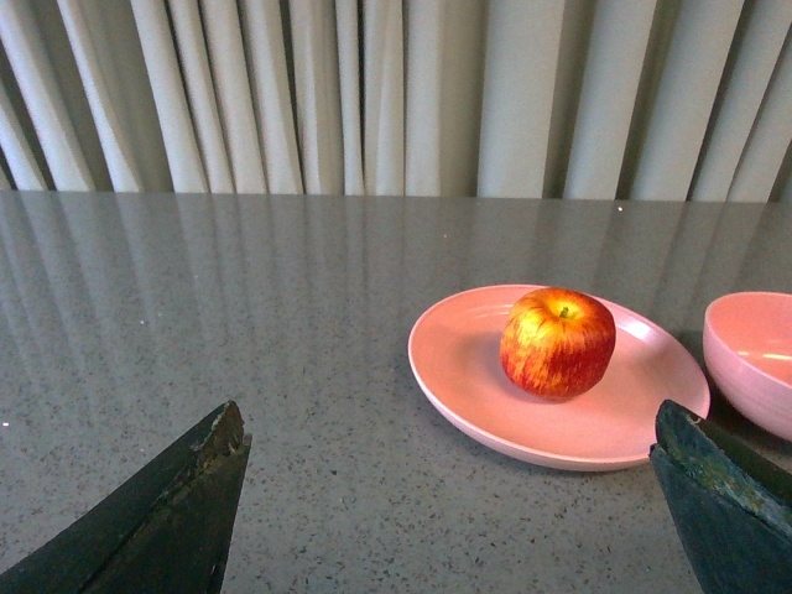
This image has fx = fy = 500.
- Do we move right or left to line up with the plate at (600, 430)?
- The answer is right.
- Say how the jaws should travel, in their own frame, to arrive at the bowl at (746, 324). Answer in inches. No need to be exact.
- The TCP reaches the bowl at (746, 324) after a tool-frame translation of 10 inches right, 5 inches down and 9 inches forward.
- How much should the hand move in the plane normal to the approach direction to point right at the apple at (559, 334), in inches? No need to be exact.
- It's 4 inches right and 4 inches down in the gripper's frame.
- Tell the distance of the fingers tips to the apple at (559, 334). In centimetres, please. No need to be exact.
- Close to 21 centimetres.
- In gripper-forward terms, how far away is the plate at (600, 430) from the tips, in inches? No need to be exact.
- The plate at (600, 430): 6 inches.
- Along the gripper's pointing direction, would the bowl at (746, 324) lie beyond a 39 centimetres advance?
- No
